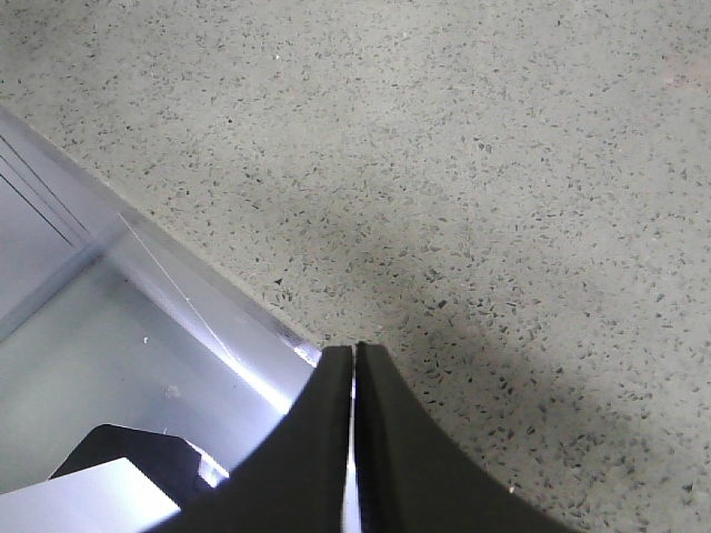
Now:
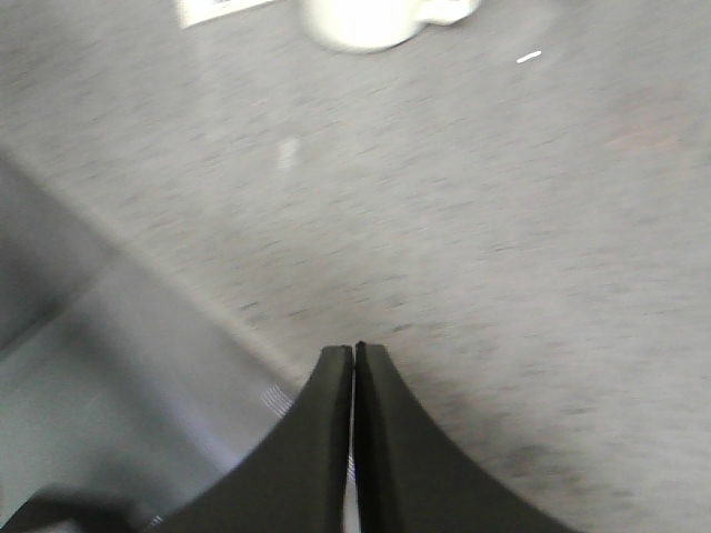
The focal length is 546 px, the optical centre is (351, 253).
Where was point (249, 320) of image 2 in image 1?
[274, 298]
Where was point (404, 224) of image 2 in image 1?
[438, 190]
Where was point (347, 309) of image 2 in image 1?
[377, 284]
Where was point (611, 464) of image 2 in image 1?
[668, 452]
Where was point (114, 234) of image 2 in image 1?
[131, 207]
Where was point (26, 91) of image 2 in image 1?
[33, 54]
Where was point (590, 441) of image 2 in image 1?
[645, 427]
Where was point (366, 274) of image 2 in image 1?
[397, 246]
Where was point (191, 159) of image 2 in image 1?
[208, 123]
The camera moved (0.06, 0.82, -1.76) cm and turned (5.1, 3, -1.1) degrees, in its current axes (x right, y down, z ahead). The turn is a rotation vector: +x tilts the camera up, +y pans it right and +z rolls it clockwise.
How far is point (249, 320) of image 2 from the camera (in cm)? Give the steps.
In image 1: (274, 298)
Lens distortion: small
Corrected for the turn = (274, 298) rotated by (-5.1, -3, 1.1) degrees = (242, 346)
Disparity in y = 346 - 320 = 26 px
Pixels from centre = 346 - 253 = 93 px
Depth = (focal length * move down - pixels from centre * move ahead) / disparity = (546 * 0.82 - 93 * (-1.76)) / 26 = (447.72 - (-163.68)) / 26 = 611.4 / 26 = 23.5 cm
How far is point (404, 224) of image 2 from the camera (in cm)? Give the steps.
In image 1: (438, 190)
Lens distortion: small
Corrected for the turn = (438, 190) rotated by (-5.1, -3, 1.1) degrees = (409, 241)
Disparity in y = 241 - 224 = 17 px
Pixels from centre = 241 - 253 = -12 px
Depth = (focal length * move down - pixels from centre * move ahead) / disparity = (546 * 0.82 - (-12) * (-1.76)) / 17 = (447.72 - 21.12) / 17 = 426.6 / 17 = 25.1 cm
